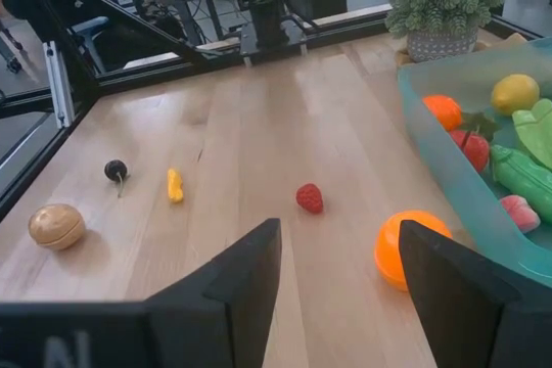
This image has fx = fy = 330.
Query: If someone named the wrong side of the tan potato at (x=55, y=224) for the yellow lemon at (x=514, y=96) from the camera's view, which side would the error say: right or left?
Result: Left
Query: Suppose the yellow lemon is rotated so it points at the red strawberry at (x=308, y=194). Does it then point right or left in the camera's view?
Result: Left
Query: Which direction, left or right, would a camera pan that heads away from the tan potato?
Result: Right
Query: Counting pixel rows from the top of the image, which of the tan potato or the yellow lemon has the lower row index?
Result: The yellow lemon
